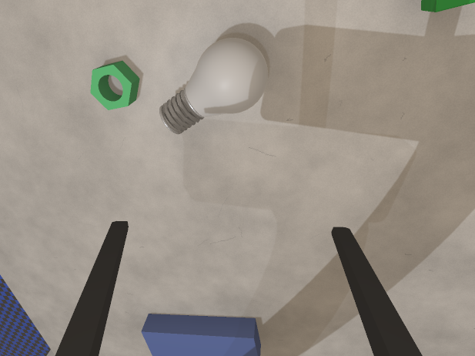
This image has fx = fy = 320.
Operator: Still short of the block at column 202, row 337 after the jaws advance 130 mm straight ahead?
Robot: Nope.
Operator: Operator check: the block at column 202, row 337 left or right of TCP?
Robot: It's left for the block at column 202, row 337.
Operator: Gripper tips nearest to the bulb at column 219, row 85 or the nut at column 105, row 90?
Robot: Pretty sure it's the bulb.
